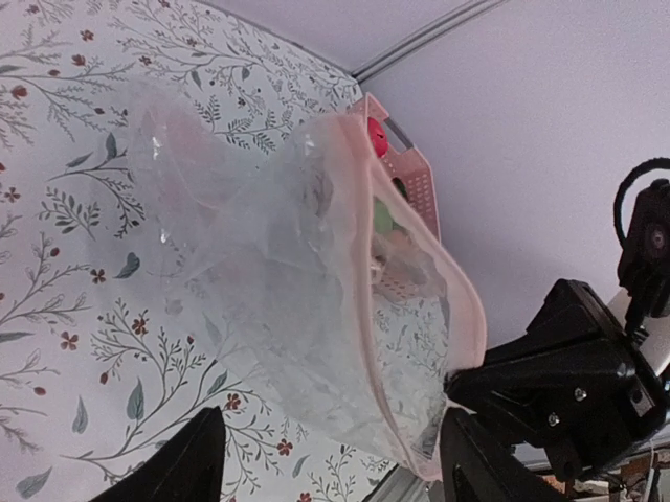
Now determine: the surface at (302, 31) or the surface at (352, 472), which is farther from the camera?
1. the surface at (352, 472)
2. the surface at (302, 31)
2

Roughly how far is the surface at (57, 327) from the surface at (373, 13) in the actual scene?
1. 133.5 cm
2. 20.7 cm
3. 71.7 cm
4. 38.5 cm
3

Which one's nearer, the surface at (326, 440) or the surface at (115, 137)?
1. the surface at (115, 137)
2. the surface at (326, 440)
1

What depth would a depth sensor at the camera report for the surface at (57, 327)?
1. 9.5 cm
2. 19.0 cm
2

i need the depth for the surface at (379, 121)
1. 449.6 cm
2. 57.4 cm
3. 226.4 cm
4. 114.0 cm
2

Depth reading at the surface at (373, 13)?
1. 60.4 cm
2. 99.0 cm
1

Length of the straight line joining the surface at (326, 440) and the surface at (115, 137)?
1. 36.6 cm
2. 20.0 cm
3. 10.9 cm
1

